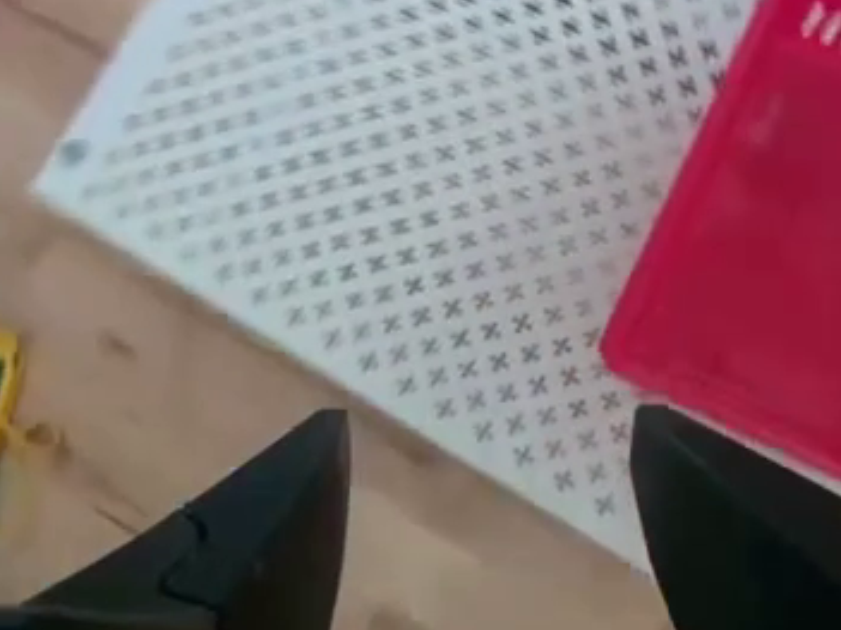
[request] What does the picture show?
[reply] A white panel with rows of small x-shaped marks or holes lies on a wooden surface, with a red object on its right, part of something yellow at the left edge and two dark gripper fingers at the bottom.
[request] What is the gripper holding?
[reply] Nothing that can be seen
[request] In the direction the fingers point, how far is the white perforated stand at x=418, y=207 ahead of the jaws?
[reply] 185 millimetres.
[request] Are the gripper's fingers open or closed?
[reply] Open
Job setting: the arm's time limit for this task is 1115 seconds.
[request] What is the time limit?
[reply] 1115 seconds
